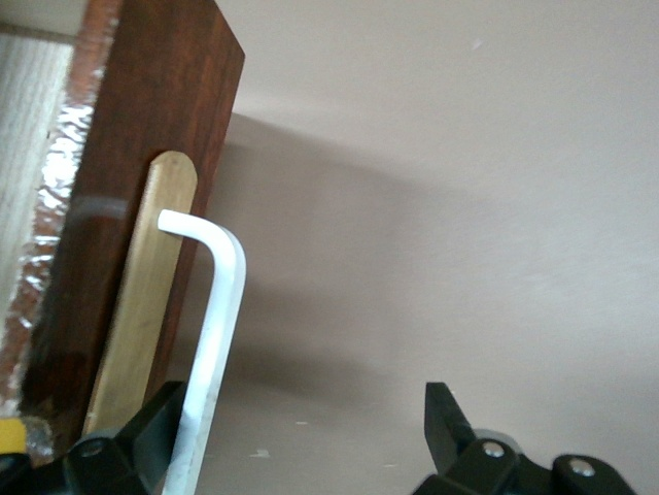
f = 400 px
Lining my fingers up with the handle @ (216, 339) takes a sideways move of 1.1 inches to the left.
